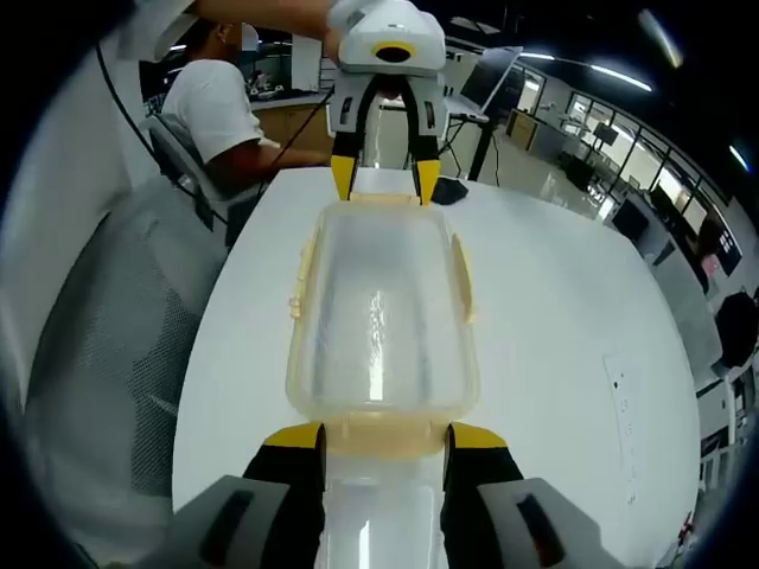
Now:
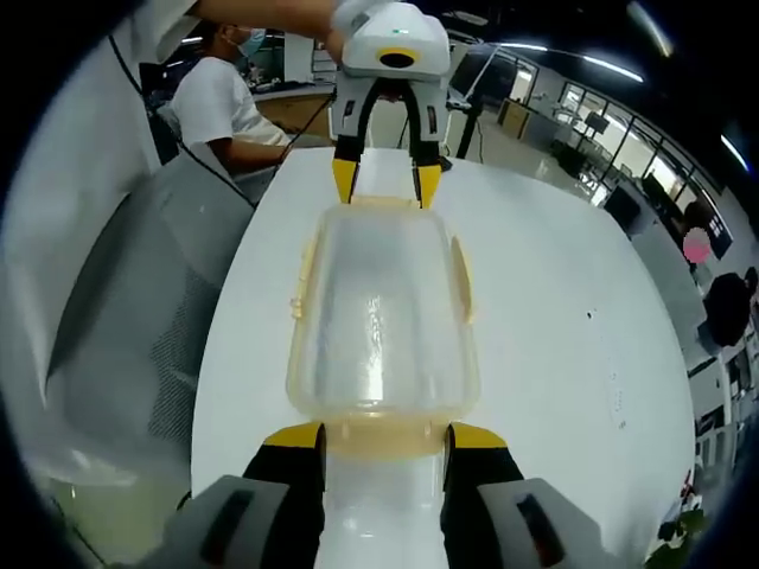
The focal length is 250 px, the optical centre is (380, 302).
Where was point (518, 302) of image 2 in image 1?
[543, 385]
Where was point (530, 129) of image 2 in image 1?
[538, 141]
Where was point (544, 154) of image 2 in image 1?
[552, 167]
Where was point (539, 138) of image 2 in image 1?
[546, 149]
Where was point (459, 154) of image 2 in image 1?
[472, 174]
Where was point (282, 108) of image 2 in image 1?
[285, 117]
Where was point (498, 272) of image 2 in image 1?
[523, 345]
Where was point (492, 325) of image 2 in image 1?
[511, 422]
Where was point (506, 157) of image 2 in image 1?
[515, 170]
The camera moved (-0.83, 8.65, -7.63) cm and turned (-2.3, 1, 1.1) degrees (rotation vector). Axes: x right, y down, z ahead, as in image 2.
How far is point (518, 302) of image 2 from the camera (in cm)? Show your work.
Same point in image 1: (543, 385)
Lens distortion: too large to triangulate
Depth by eye ≈ 32.7 cm
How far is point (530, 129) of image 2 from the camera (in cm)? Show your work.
Same point in image 1: (538, 141)
Lens distortion: too large to triangulate
Depth by eye ≈ 300.9 cm
